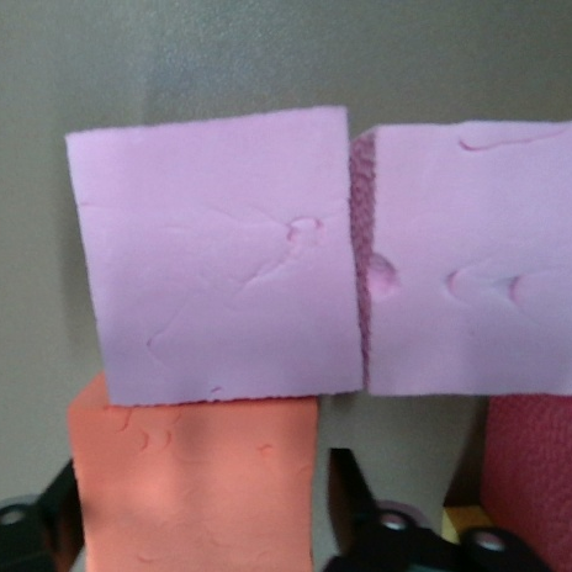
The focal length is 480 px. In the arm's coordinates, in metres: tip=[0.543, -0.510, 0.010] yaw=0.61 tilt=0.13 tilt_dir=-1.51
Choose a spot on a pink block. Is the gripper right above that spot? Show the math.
Pink block: pixel (220, 254)
Going straight down, the gripper lands at: (216, 481)
Gap right in the image ≈ 0.009 m
Gap up in the image ≈ 0.083 m
Image right, in the arm's axes = (cos(yaw), sin(yaw)) = (cos(0.61), sin(0.61)) = (0.820, 0.573)
Image up, in the arm's axes = (-sin(yaw), cos(yaw)) = (-0.573, 0.820)
Move = gap right × image right + gap up × image up = 0.009 × (0.820, 0.573) + 0.083 × (-0.573, 0.820) = (-0.040, 0.073) m
Target = tip + move = (0.543, -0.510) + (-0.040, 0.073) = (0.503, -0.437) m
Distance to move = √((-0.040)² + 0.073²) = 0.083 m
Lined up (within 0.02 m)? 0.083 ≥ 0.02, so no
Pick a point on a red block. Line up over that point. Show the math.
Red block: pixel (549, 483)
Going straight down, the gripper lands at: (216, 481)
Gap right in the image ≈ 0.096 m
Gap up in the image ≈ 0.016 m
Image right, in the arm's axes = (cos(yaw), sin(yaw)) = (cos(0.61), sin(0.61)) = (0.820, 0.573)
Image up, in the arm's axes = (-sin(yaw), cos(yaw)) = (-0.573, 0.820)
Move = gap right × image right + gap up × image up = 0.096 × (0.820, 0.573) + 0.016 × (-0.573, 0.820) = (0.070, 0.068) m
Target = tip + move = (0.543, -0.510) + (0.070, 0.068) = (0.613, -0.442) m
Distance to move = √(0.070² + 0.068²) = 0.098 m
Lined up already (within 0.02 m)? 0.098 ≥ 0.02, so no
